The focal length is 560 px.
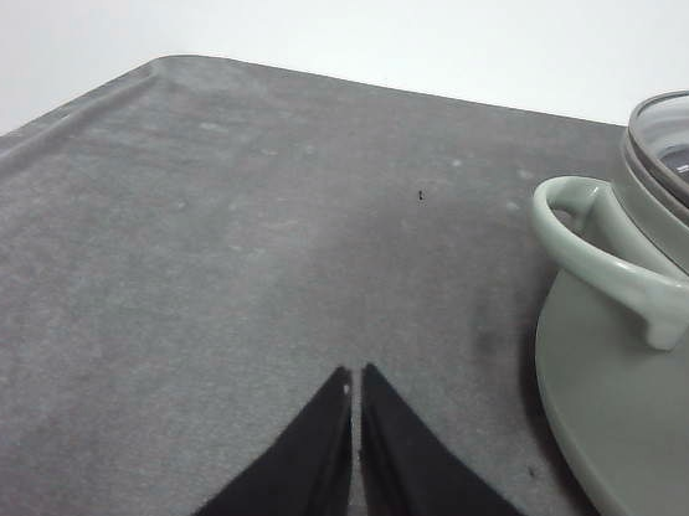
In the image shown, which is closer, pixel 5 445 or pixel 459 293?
pixel 5 445

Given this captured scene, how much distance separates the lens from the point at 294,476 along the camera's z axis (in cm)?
8.3

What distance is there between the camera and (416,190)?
48.1 cm

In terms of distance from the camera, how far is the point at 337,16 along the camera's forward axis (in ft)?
2.22

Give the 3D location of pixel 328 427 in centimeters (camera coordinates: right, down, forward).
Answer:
(-0.3, 2.9, 9.7)

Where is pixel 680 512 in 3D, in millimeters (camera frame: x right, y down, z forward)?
(109, 82, 181)

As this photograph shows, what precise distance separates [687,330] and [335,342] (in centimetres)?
18.1

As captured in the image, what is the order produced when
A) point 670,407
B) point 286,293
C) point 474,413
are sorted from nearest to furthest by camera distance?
point 670,407
point 474,413
point 286,293

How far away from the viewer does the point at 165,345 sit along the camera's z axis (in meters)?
0.30

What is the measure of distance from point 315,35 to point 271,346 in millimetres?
504

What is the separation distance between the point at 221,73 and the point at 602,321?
598 mm

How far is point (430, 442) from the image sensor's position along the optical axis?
0.303 feet

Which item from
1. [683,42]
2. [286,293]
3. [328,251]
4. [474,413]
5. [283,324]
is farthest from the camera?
[683,42]

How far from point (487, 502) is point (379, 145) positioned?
50.3 centimetres

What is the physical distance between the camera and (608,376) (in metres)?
0.20

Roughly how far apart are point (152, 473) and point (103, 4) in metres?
0.66

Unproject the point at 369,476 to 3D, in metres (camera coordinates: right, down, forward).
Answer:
(0.005, 0.041, 0.105)

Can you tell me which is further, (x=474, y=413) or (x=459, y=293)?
(x=459, y=293)

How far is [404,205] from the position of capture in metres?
0.46

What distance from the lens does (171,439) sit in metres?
0.25

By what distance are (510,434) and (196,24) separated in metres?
0.63

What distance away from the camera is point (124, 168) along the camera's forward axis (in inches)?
17.90

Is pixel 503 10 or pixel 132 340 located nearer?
pixel 132 340
